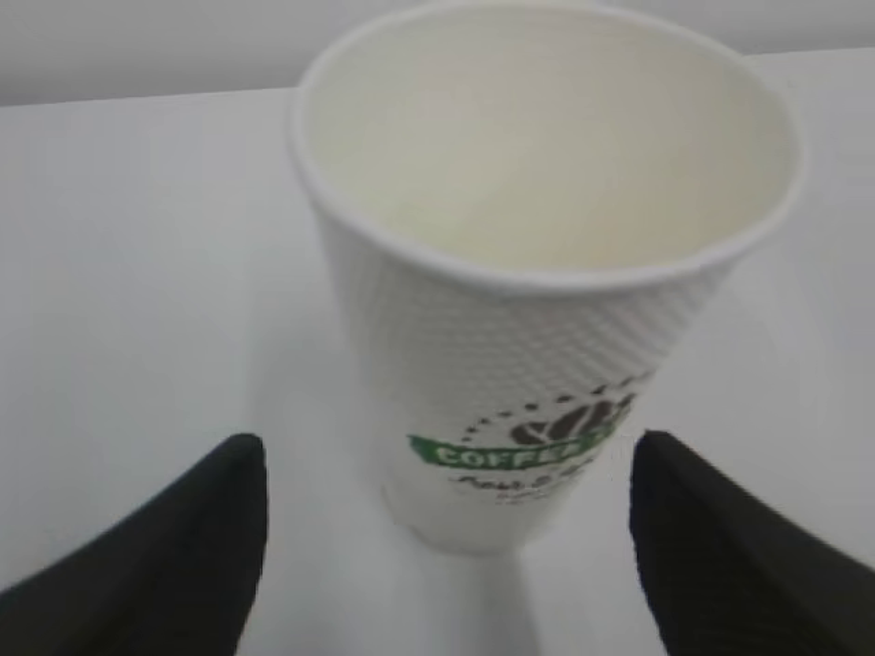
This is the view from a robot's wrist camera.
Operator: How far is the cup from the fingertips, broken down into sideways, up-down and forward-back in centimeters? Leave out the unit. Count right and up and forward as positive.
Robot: (0.4, 4.1, -1.7)
